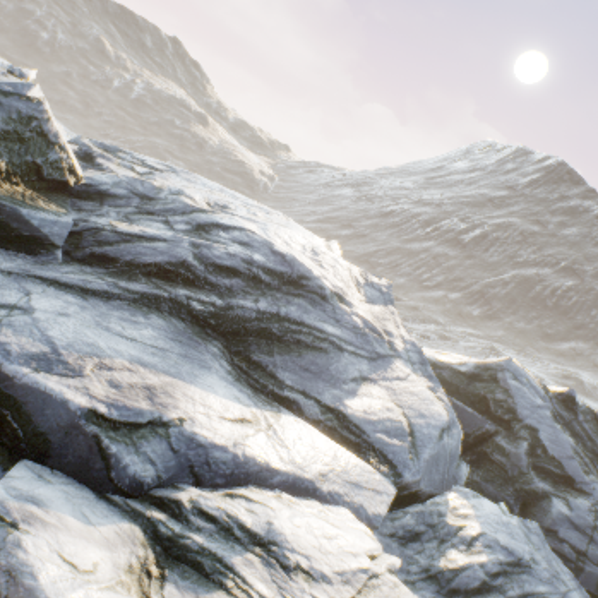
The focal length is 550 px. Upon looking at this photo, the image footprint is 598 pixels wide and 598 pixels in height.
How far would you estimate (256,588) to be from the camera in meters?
8.03

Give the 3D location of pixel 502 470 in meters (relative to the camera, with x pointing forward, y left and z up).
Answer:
(20.84, -7.33, -6.03)

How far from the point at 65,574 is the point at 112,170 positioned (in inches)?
598

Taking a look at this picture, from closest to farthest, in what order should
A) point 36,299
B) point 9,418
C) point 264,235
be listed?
point 9,418 → point 36,299 → point 264,235

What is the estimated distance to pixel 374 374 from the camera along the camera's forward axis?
56.1 feet

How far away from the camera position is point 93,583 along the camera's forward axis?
23.7 ft

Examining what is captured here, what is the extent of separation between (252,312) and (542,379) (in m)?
48.0

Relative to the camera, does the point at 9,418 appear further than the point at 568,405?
No

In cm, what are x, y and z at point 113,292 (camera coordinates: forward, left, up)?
(1360, 461, 23)

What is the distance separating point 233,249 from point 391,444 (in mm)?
7000

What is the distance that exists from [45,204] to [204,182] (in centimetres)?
862

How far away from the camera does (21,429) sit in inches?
379

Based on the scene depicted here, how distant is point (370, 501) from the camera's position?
481 inches

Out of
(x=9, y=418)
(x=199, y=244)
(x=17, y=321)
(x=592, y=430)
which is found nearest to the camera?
(x=9, y=418)

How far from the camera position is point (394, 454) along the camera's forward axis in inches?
566

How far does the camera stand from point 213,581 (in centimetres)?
813

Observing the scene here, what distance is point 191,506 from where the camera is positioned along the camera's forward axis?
363 inches

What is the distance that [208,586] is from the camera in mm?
8016

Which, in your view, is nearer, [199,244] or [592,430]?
[199,244]

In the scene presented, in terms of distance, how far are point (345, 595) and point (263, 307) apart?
27.9 ft

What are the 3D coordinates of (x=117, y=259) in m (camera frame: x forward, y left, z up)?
(14.47, 4.85, 1.11)

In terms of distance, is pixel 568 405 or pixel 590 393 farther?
pixel 590 393

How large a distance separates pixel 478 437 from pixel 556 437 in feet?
8.92
